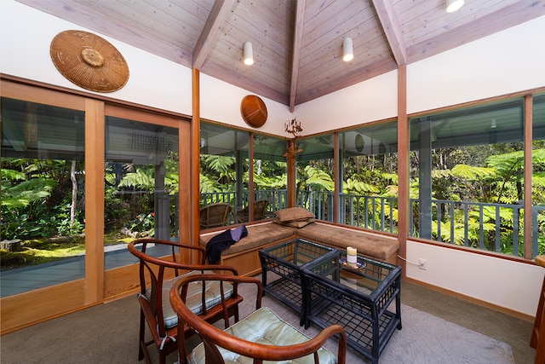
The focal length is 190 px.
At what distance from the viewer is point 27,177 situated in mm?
1735

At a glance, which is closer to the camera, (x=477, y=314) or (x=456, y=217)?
(x=477, y=314)

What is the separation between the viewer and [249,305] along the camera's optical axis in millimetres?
2002

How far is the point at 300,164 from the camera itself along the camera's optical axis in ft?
13.0

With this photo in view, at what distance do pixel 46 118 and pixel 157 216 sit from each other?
1389mm

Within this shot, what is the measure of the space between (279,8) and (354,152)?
2.39m

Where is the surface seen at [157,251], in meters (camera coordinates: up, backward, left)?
(-0.88, -2.45, 1.48)

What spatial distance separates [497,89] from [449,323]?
2321 millimetres

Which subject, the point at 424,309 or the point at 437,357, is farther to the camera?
the point at 424,309

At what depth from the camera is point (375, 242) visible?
98.4 inches

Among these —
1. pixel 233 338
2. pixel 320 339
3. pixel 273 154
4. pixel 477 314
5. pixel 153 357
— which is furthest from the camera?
pixel 273 154

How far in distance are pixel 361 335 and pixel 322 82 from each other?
3460mm

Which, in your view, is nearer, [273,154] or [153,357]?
[153,357]

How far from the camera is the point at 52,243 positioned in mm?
1865

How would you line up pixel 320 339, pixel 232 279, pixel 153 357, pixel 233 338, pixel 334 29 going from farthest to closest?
1. pixel 334 29
2. pixel 153 357
3. pixel 232 279
4. pixel 320 339
5. pixel 233 338

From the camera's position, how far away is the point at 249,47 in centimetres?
249

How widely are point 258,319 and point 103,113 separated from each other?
244 centimetres

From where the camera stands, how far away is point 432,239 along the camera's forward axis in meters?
2.44

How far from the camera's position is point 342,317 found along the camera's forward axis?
177cm

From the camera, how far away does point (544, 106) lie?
1.85m

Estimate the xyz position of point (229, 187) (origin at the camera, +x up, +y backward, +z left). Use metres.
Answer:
(-0.10, -3.15, 0.71)

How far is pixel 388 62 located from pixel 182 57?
275 cm

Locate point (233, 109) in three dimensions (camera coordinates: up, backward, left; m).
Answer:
(1.14, -3.03, 0.61)
